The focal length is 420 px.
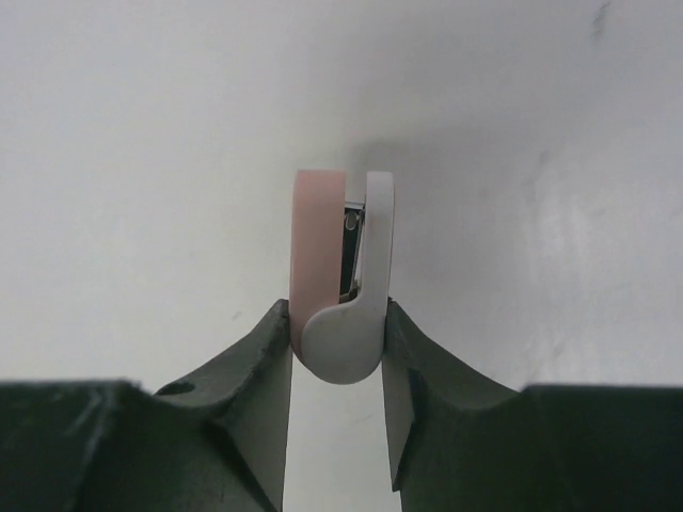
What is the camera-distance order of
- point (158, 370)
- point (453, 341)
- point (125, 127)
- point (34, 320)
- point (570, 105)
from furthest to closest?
point (34, 320), point (158, 370), point (125, 127), point (453, 341), point (570, 105)

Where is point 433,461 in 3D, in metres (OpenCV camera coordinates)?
(0.015, 0.032, 0.066)

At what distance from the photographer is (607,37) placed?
0.140 metres

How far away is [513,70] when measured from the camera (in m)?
0.151

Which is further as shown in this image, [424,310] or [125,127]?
[125,127]

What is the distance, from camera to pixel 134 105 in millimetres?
206

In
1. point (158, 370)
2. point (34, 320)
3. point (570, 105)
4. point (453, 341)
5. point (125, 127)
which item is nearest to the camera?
point (570, 105)

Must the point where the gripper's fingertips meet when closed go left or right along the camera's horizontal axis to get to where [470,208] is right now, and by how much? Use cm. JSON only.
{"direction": "right", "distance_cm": 5.2}

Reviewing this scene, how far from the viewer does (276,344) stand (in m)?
0.104

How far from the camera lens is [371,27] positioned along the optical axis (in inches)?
6.43

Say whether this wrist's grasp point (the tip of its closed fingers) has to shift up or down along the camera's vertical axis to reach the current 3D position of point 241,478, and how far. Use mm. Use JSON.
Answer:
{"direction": "down", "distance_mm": 19}

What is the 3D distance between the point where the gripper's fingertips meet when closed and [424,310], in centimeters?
4.9

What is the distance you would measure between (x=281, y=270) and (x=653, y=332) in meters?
0.155

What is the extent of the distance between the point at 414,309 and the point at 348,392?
2.16 inches

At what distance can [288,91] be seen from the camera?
0.180 metres

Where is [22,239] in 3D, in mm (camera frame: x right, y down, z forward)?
(-197, -12, 252)

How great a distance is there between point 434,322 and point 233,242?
0.340ft

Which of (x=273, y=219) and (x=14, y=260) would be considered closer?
(x=273, y=219)

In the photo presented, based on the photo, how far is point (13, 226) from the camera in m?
0.253

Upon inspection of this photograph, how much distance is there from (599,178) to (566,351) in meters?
0.069

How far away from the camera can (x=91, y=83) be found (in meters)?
0.212

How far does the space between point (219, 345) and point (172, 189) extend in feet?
0.278

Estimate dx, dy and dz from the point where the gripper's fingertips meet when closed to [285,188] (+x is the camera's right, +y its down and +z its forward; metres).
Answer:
(-0.025, -0.050, 0.040)

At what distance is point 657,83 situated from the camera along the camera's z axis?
139mm

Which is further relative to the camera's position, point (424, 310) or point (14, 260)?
point (14, 260)

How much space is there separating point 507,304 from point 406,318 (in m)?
0.067

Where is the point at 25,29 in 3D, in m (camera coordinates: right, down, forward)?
(-0.168, -0.121, 0.218)
